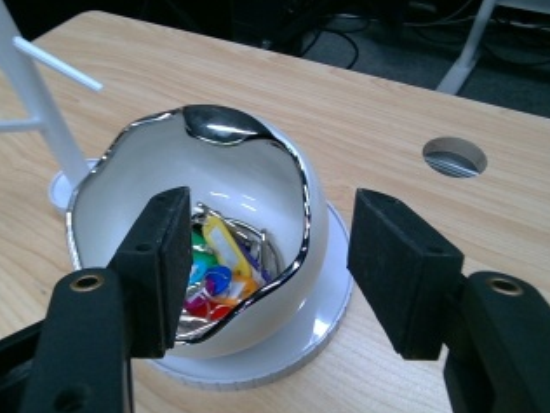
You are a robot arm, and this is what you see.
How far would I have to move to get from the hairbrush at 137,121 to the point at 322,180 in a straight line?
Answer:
Not in view.
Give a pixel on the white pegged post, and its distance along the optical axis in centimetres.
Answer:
16,67, 21cm
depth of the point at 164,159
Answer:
Roughly 23cm.
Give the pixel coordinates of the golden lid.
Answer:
Not in frame.
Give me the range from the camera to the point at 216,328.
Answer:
Roughly 16cm.
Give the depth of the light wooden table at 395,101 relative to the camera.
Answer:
Roughly 38cm.
